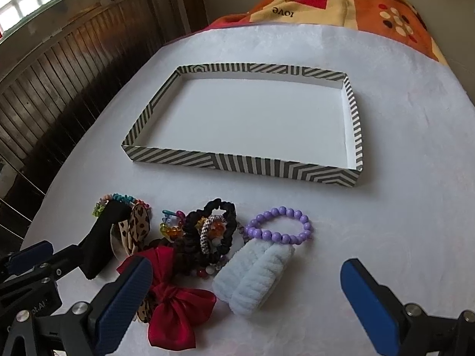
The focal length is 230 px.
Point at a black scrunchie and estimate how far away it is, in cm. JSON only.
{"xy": [189, 258], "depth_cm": 22.9}
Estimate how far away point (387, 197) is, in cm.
26.0
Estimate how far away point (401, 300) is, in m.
0.195
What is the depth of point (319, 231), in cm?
25.0
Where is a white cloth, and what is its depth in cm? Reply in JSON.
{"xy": [426, 217], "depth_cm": 23.9}
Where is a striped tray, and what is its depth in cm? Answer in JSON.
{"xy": [270, 167], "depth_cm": 27.4}
